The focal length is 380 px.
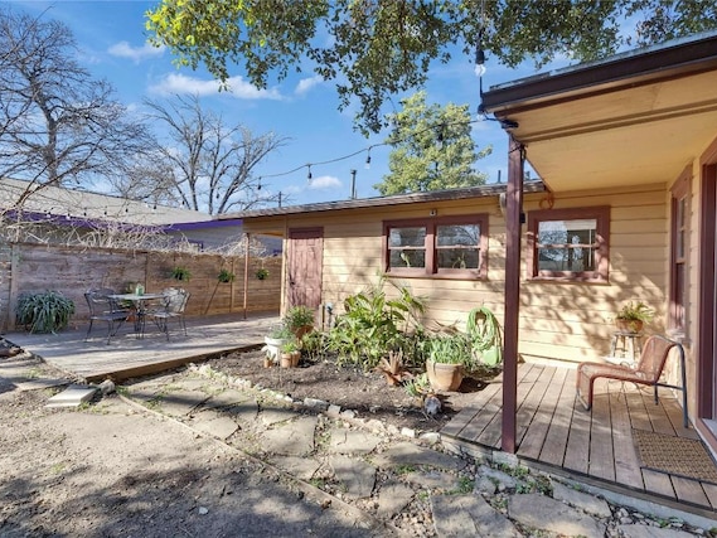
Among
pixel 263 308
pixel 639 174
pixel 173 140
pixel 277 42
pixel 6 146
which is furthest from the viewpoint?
pixel 173 140

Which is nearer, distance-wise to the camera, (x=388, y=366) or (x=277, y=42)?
(x=388, y=366)

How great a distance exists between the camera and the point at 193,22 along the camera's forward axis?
14.4 feet

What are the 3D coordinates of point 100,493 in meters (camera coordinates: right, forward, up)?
(-1.49, 2.15, -1.29)

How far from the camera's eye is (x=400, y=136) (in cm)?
1906

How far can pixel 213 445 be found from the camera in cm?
279

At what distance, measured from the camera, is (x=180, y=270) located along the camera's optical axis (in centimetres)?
847

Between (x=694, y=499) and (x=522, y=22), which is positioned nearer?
(x=694, y=499)

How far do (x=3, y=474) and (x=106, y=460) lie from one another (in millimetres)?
550

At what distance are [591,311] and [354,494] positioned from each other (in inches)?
152

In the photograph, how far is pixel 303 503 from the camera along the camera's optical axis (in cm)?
213

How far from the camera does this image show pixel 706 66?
1.76 metres

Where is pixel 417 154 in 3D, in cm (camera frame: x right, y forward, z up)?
(312, 2021, 610)

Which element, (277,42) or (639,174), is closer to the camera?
(639,174)

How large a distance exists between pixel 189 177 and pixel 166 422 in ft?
65.0

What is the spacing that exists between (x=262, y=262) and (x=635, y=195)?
28.2 feet

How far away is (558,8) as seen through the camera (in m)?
5.25

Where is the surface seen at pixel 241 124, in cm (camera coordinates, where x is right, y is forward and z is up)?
(-637, 2034, 785)

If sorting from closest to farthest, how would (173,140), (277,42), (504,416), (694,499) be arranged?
1. (694,499)
2. (504,416)
3. (277,42)
4. (173,140)

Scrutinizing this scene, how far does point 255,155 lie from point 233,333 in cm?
1668

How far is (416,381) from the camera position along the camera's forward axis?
4057mm

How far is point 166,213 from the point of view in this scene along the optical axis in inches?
528

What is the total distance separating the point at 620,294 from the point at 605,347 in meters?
0.66
